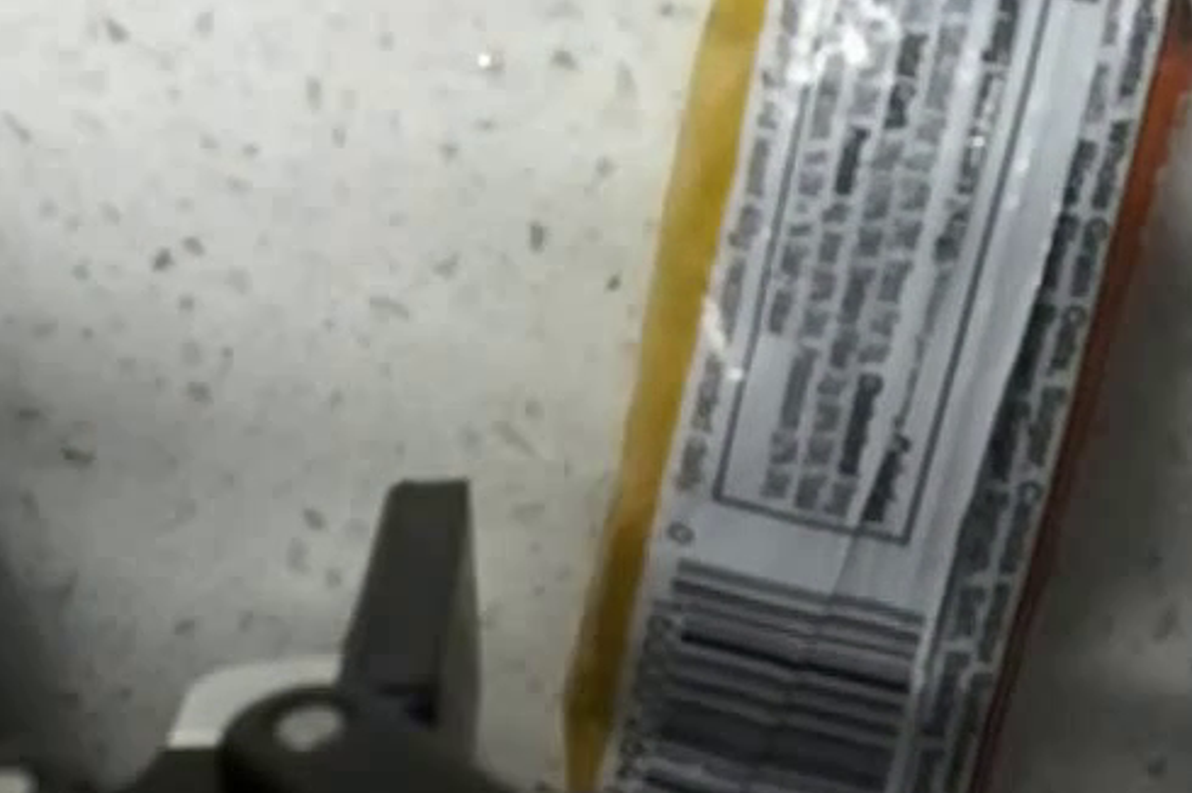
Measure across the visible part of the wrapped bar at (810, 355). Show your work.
Actual size ≈ 4.1 cm
Edge pixels: (642, 323), (1086, 409)
Size in pixels = √((1086 - 642)² + (409 - 323)²) = 452 px
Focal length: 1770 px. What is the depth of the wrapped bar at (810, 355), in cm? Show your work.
Distance from the camera = focal length × actual size / size in pixels = 1770 × 4.1 / 452 = 16.1 cm
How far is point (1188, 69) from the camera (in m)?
0.154
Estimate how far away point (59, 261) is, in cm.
18.3
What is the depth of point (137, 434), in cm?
18.7
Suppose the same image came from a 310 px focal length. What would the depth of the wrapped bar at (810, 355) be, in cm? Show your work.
Distance from the camera = focal length × actual size / size in pixels = 310 × 4.1 / 452 = 2.8 cm
